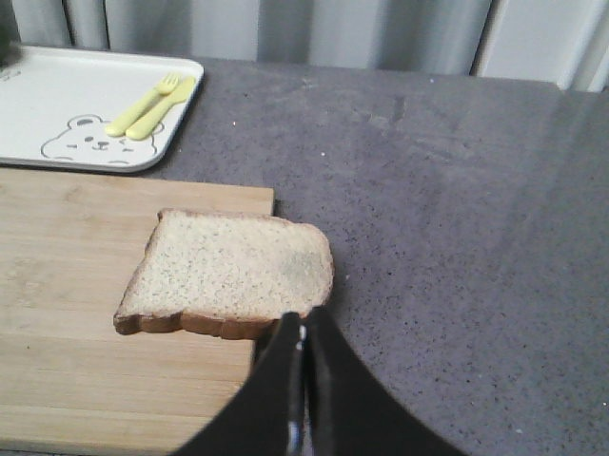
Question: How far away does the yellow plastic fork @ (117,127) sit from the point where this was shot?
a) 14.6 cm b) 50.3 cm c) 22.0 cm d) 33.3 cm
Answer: b

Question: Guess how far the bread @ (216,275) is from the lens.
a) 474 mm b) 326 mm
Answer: b

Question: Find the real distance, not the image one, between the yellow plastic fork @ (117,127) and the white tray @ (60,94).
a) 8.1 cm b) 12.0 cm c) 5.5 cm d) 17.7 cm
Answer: b

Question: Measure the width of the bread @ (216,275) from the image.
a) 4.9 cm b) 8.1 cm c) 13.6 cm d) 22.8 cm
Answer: c

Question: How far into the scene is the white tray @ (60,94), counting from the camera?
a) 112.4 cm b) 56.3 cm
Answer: b

